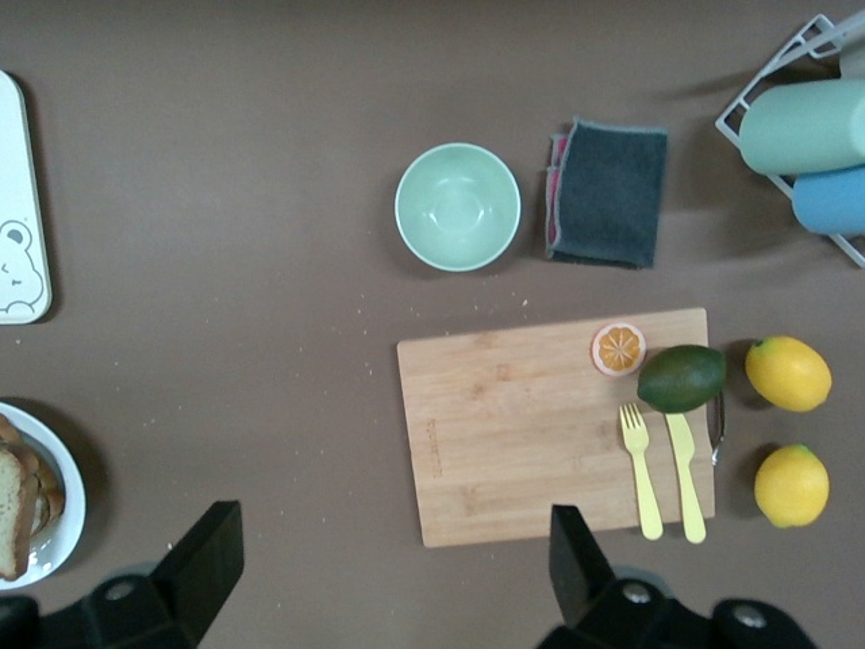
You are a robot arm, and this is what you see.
[request] 7.7 centimetres wide hole, the green bowl pass or not
[1] Yes
[2] No
[reply] 2
[request] 4.5 centimetres wide hole, the orange slice pass or not
[1] Yes
[2] No
[reply] 2
[request] Camera-to-cutting board range?
[1] 119.9 centimetres
[2] 56.5 centimetres
[3] 26.7 centimetres
[reply] 2
